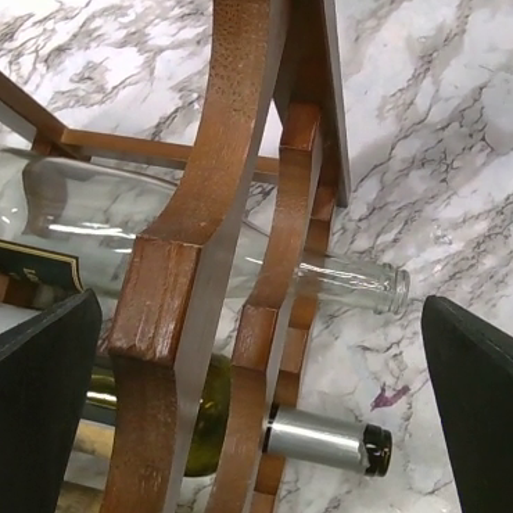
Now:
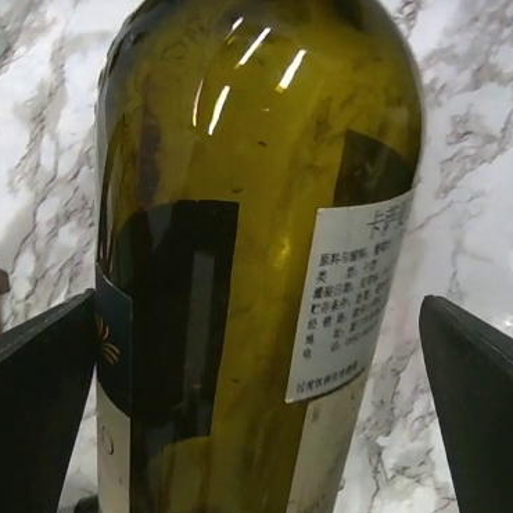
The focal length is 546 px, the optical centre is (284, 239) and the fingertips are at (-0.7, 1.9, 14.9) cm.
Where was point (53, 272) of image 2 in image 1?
[392, 208]
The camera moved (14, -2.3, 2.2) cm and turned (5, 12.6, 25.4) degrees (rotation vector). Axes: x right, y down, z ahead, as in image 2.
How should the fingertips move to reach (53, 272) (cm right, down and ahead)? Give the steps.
In image 1: (392, 208)
Lens distortion: small
With the camera's turn undone = (392, 208) rotated by (-5, -12.6, -25.4) degrees = (261, 238)
Disparity in x = 261 - 53 = 208 px
Pixels from centre = 261 - 284 = -23 px
Depth = (focal length * move right - pixels from centre * move ahead) / disparity = (546 * 14 - (-23) * 2.2) / 208 = (7644 - (-50.6)) / 208 = 7694.6 / 208 = 37.0 cm
Right of the camera ≈ -15.8 cm
Down from the camera ≈ 2.2 cm
Offset = (right, down, depth) - fingertips = (-15.8, 2.2, 37.0) - (-0.7, 1.9, 14.9) = (-15.1, 0.3, 22.1) cm
Between the fingers? no
